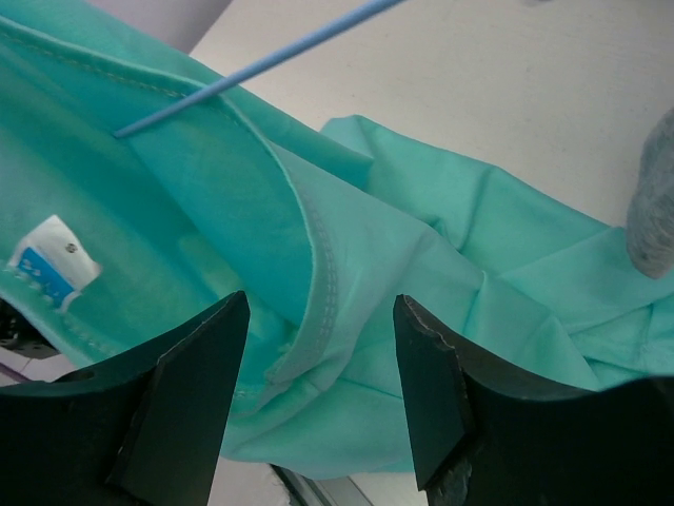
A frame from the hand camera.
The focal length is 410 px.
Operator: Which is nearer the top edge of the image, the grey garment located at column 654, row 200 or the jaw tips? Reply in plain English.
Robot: The grey garment located at column 654, row 200 is nearer the top of the image than the jaw tips.
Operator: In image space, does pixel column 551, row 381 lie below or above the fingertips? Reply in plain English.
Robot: In the image, pixel column 551, row 381 is below the fingertips.
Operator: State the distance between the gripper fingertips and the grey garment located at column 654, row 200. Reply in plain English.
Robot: Around 168 mm to the grey garment located at column 654, row 200.
